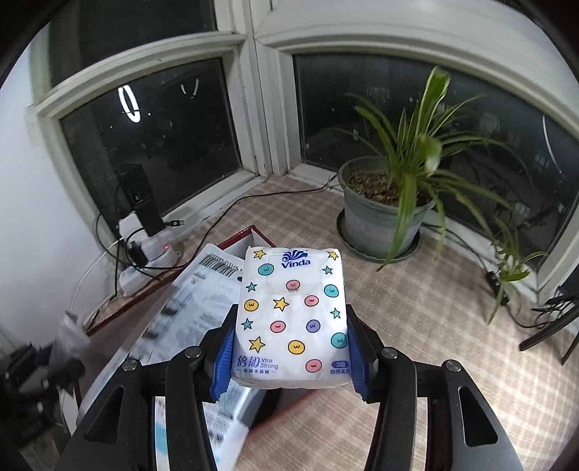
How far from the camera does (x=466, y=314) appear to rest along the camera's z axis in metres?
0.25

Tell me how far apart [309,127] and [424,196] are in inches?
12.76

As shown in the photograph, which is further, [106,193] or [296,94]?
[296,94]

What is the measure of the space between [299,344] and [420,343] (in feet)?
0.77

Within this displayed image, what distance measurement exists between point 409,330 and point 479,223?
27.0 centimetres

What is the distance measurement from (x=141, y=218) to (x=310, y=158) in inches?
15.95

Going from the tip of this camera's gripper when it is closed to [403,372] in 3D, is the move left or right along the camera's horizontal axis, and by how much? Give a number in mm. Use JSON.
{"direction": "right", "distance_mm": 39}

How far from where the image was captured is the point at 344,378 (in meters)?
0.08

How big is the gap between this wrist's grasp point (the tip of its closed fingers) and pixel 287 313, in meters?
0.03

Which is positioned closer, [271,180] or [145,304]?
[145,304]

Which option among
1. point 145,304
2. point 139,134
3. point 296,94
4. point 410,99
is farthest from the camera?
point 296,94

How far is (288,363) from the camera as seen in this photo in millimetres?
84

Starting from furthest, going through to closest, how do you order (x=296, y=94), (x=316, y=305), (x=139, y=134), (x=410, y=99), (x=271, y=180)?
(x=271, y=180), (x=296, y=94), (x=139, y=134), (x=410, y=99), (x=316, y=305)

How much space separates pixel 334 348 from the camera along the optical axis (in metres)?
0.09

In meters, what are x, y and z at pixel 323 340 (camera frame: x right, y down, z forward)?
(0.014, 0.038, 0.089)

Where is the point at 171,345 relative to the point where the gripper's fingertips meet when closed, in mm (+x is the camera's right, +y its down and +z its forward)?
(-93, 36, 16)

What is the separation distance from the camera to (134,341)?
0.14 metres

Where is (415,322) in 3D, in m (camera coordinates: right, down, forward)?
(0.170, 0.096, 0.259)

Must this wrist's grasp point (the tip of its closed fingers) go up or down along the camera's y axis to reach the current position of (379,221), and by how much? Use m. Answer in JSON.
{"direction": "up", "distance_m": 0.076}

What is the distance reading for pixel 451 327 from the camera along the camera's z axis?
0.24 meters

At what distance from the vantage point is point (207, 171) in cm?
46.9

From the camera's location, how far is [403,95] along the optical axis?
0.27m

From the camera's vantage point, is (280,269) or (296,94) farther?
(296,94)

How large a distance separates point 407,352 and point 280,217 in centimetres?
32.2

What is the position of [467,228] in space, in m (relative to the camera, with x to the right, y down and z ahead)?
(0.345, -0.045, 0.333)

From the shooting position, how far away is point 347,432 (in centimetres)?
17.8

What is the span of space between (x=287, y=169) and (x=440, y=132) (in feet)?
1.24
